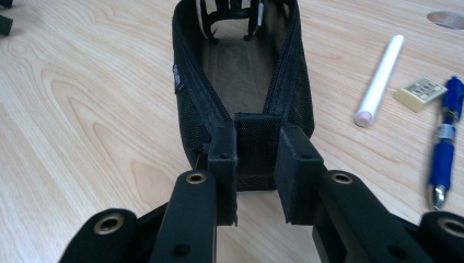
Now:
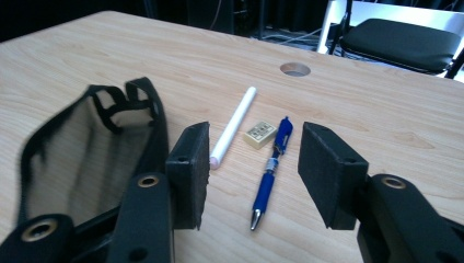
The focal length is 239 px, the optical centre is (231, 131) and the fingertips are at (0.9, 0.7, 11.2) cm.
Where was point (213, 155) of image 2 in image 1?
[365, 109]
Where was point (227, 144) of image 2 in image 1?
[379, 99]
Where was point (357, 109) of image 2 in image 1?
out of view
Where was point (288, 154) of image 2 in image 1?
[461, 124]
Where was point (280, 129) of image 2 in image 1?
[450, 91]
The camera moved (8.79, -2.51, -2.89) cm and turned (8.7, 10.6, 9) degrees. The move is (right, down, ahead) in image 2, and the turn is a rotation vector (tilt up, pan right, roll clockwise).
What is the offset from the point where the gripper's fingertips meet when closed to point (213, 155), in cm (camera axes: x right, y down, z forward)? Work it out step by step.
Same point in image 1: (365, 109)
Lens distortion: small
With the camera's turn undone = (365, 109) rotated by (-8.7, -10.6, -9) degrees = (309, 130)
Shift in x = 309 - 213 = 96 px
Pixels from centre = 309 - 231 = 78 px
Depth = (focal length · move right - pixels from centre · move ahead) / shift = (239 · 8.79 - 78 · (-2.89)) / 96 = (2100.81 - (-225.42)) / 96 = 2326.23 / 96 = 24.2 cm
Right of the camera = (x - centre x) · depth / focal length = (213 - 231) · 24.2 / 239 = -1.8 cm
Down from the camera = (y - centre y) · depth / focal length = (155 - 131) · 24.2 / 239 = 2.4 cm
Offset = (right, down, depth) - fingertips = (-1.8, 2.4, 24.2) - (0.9, 0.7, 11.2) = (-2.7, 1.7, 13.0) cm
If I closed now, would that point be between the fingertips? no
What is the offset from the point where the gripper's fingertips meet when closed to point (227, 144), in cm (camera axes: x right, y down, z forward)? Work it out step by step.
Same point in image 1: (379, 99)
Lens distortion: small
With the camera's turn undone = (379, 99) rotated by (-8.7, -10.6, -9) degrees = (319, 119)
Shift in x = 319 - 227 = 92 px
Pixels from centre = 319 - 231 = 88 px
Depth = (focal length · move right - pixels from centre · move ahead) / shift = (239 · 8.79 - 88 · (-2.89)) / 92 = (2100.81 - (-254.32)) / 92 = 2355.13 / 92 = 25.6 cm
Right of the camera = (x - centre x) · depth / focal length = (227 - 231) · 25.6 / 239 = -0.4 cm
Down from the camera = (y - centre y) · depth / focal length = (144 - 131) · 25.6 / 239 = 1.4 cm
Offset = (right, down, depth) - fingertips = (-0.4, 1.4, 25.6) - (0.9, 0.7, 11.2) = (-1.3, 0.7, 14.4) cm
If I closed now, would that point be between the fingertips? no
